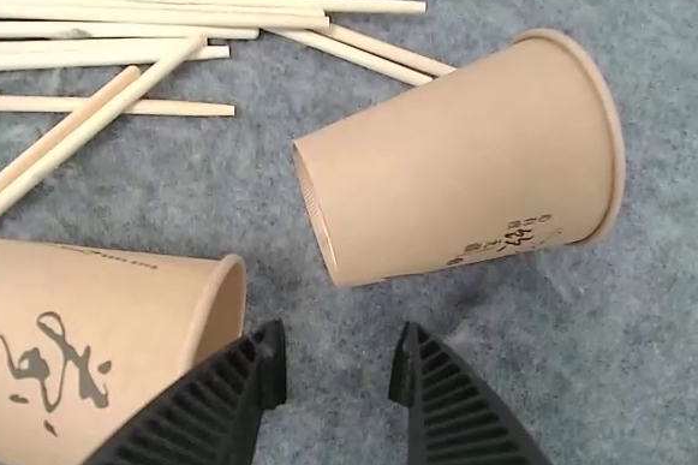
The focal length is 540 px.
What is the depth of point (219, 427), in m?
0.097
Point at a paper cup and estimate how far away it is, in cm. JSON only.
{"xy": [494, 161], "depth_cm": 15.6}
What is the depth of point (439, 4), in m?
0.245
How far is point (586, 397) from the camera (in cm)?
20.5
